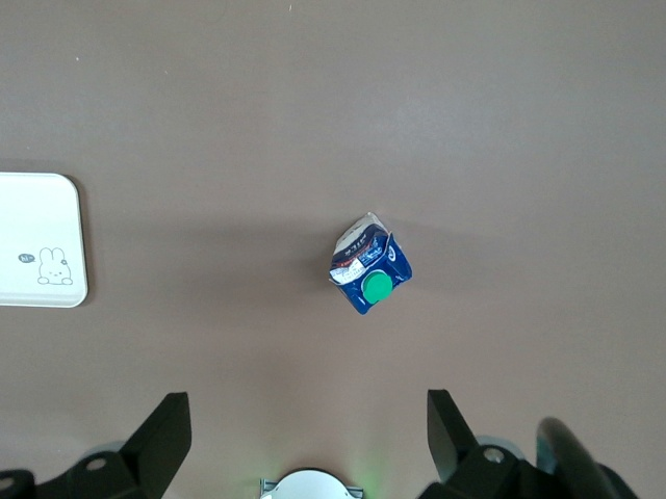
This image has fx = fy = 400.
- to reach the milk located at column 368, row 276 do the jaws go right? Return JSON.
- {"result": true}
